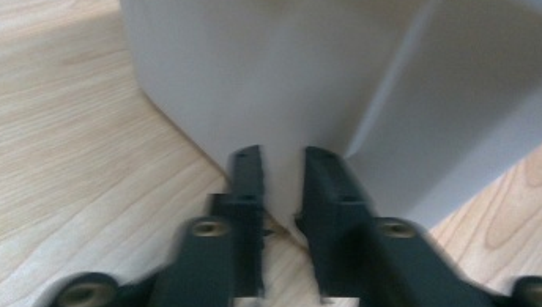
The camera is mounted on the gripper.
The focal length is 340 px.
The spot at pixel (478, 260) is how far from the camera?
159 millimeters
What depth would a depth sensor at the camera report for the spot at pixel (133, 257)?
131 millimeters
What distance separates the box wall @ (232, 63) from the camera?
107 millimeters
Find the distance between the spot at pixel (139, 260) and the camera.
131 millimeters
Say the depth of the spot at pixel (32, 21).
215 millimeters
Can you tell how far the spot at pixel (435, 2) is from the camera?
66 millimeters
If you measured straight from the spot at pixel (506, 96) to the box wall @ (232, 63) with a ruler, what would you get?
71 millimeters
